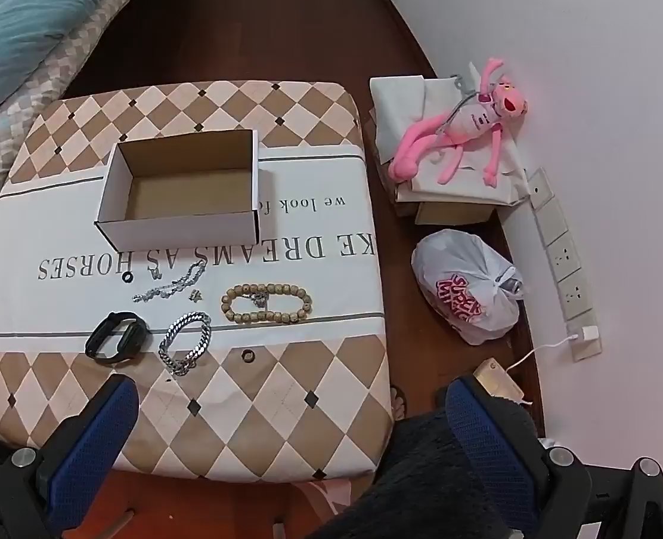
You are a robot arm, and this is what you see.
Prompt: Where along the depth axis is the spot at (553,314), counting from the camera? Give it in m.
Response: It's roughly 0.74 m from the lens.

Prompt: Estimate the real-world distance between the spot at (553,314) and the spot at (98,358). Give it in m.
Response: ~0.87 m

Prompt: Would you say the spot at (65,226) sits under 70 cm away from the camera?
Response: yep

